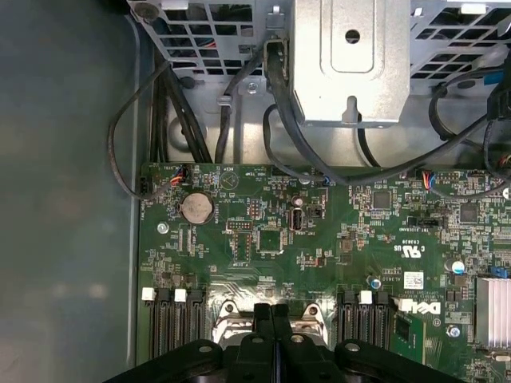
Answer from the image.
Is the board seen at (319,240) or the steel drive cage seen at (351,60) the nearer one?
The closer one is the steel drive cage.

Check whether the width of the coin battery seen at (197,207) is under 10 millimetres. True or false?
False.

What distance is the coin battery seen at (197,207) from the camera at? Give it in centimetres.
Estimated at 20.7 centimetres.

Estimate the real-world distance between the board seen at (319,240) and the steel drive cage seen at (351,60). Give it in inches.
approx 4.6 inches

